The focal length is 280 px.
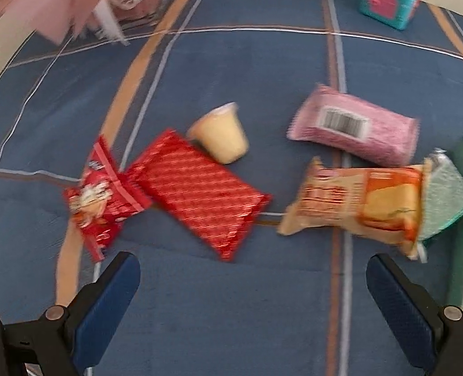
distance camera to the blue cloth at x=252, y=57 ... 10.8 inches
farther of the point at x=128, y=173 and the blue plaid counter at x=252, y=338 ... the point at x=128, y=173
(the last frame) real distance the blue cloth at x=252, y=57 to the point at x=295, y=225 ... 7.5 inches
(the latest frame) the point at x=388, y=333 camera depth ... 6.2 inches
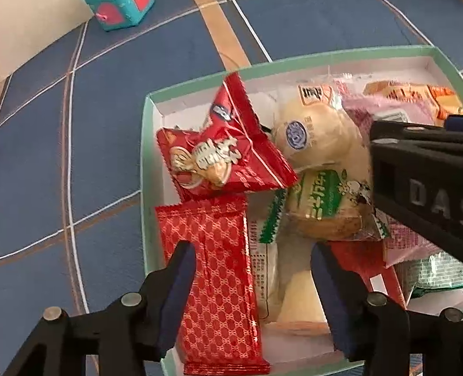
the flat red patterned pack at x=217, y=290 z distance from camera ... 6.1 inches
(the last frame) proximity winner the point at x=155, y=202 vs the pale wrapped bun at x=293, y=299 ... the pale wrapped bun at x=293, y=299
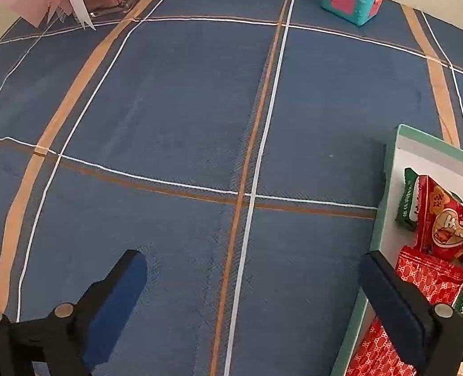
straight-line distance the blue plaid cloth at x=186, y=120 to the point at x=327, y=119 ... 5.1 inches
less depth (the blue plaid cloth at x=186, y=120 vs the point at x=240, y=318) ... the point at x=240, y=318
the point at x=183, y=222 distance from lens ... 8.3 inches
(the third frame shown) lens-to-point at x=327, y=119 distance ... 9.4 inches
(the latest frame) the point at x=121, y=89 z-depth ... 10.7 inches
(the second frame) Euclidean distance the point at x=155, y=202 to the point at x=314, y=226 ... 4.6 inches
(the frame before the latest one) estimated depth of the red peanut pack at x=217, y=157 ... 5.8 inches
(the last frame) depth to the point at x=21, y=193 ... 9.0 inches
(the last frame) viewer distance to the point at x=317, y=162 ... 8.8 inches
